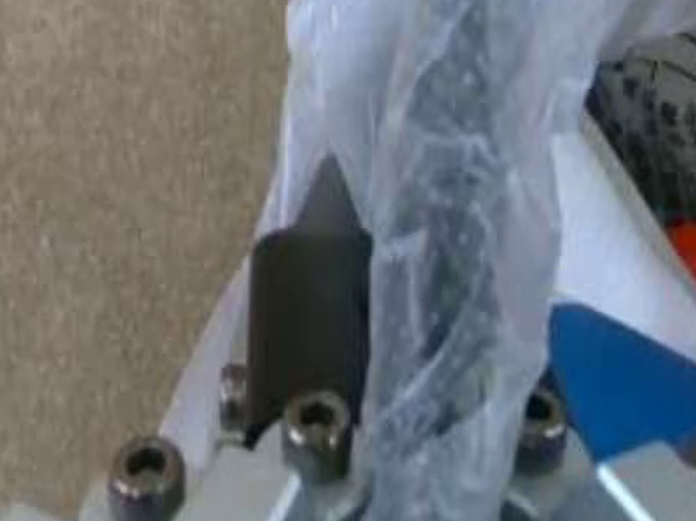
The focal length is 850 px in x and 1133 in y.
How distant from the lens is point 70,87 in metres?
0.458

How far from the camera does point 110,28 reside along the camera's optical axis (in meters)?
0.472

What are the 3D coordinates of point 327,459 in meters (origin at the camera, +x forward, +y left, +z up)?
(0.101, 0.003, -0.017)

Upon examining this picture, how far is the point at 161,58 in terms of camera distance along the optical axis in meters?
0.474

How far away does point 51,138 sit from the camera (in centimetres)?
45.0

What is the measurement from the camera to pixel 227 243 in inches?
18.02

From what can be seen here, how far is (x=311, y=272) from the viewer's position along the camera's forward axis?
124mm

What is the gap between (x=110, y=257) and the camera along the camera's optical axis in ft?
1.451

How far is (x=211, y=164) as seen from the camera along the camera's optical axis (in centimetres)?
46.6

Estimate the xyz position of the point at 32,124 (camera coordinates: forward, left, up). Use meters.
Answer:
(0.449, 0.170, 0.055)

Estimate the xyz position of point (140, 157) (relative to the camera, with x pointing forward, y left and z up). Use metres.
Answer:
(0.458, 0.113, 0.042)

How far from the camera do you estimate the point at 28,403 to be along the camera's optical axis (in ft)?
1.367
